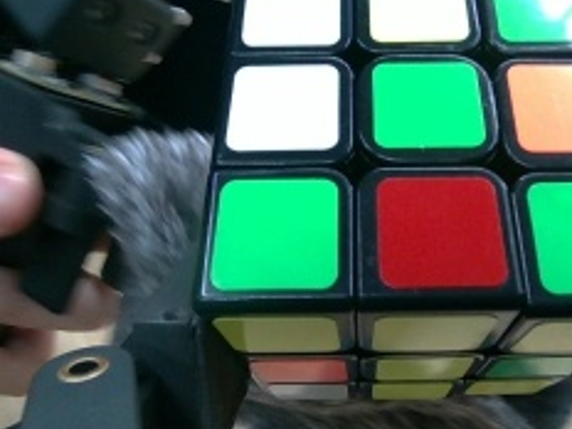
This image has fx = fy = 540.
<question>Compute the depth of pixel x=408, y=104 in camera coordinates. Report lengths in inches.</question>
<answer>3.0 in</answer>
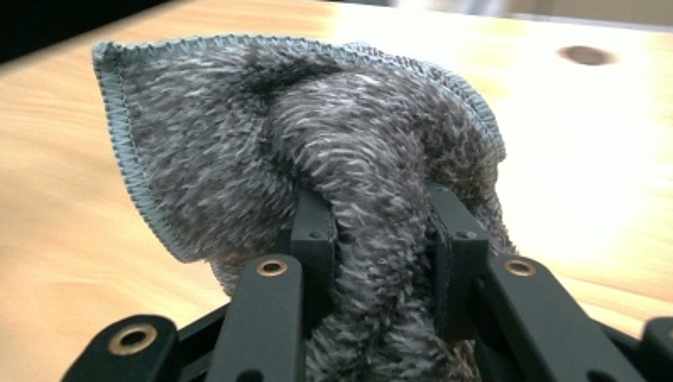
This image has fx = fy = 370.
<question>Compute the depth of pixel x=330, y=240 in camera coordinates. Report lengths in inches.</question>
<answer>2.9 in</answer>
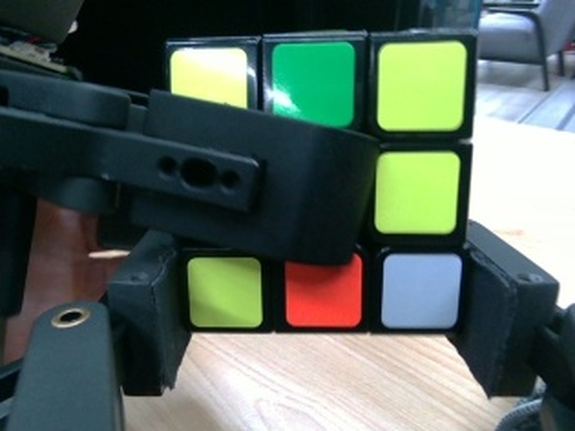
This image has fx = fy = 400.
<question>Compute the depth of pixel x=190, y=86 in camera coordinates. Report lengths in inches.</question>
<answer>2.8 in</answer>
